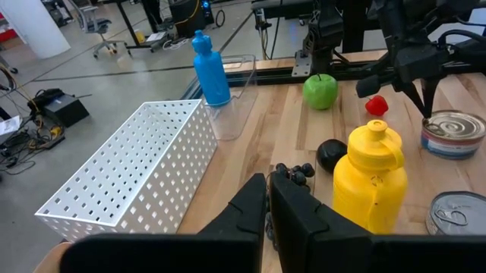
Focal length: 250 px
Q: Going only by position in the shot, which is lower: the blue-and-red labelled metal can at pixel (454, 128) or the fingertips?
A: the fingertips
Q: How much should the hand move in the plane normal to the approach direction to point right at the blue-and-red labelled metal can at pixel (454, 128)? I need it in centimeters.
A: right 33.6 centimeters, down 6.7 centimeters
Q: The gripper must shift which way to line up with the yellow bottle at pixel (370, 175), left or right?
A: right
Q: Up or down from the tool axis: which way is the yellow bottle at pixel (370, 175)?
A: down
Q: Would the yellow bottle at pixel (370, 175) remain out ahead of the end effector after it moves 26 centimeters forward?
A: no
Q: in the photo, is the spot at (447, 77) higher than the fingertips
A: yes
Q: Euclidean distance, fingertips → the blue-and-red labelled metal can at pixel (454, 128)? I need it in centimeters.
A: 44.9 centimeters
